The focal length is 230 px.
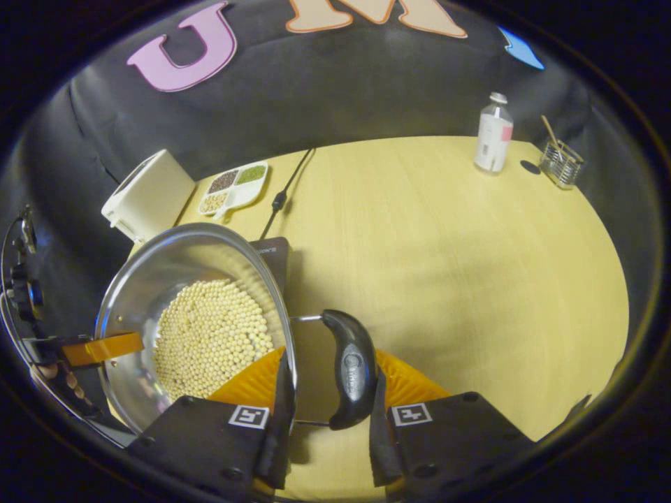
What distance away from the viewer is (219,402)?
0.202ft

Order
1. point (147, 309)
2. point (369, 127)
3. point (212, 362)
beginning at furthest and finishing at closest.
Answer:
point (369, 127), point (147, 309), point (212, 362)

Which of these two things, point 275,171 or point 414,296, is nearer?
point 414,296

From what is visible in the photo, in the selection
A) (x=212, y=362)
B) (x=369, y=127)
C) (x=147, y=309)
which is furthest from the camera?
(x=369, y=127)

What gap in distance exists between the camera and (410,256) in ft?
0.96

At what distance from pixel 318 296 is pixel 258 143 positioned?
0.44 m

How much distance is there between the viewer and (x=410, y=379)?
9.4cm

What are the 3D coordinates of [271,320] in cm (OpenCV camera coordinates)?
(-5.7, 7.0, 18.8)

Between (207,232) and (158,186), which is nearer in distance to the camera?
(207,232)

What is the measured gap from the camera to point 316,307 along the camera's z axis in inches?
10.97

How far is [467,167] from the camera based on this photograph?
14.61 inches

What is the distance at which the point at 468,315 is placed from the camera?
229 millimetres

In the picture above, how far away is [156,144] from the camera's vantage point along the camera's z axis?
0.38m

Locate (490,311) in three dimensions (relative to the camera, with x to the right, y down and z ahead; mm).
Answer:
(194, 83, 223)

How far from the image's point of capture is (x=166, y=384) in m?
0.16

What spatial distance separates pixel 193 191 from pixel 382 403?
64.8 centimetres

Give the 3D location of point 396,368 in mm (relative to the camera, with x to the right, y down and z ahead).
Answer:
(35, 74, 108)

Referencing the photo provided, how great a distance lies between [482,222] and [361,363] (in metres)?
0.31

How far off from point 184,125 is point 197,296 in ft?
1.53

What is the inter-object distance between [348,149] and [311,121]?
11.5 centimetres

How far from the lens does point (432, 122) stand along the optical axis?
0.42 m

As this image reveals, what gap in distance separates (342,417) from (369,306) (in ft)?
0.59

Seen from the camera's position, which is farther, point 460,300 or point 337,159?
point 337,159
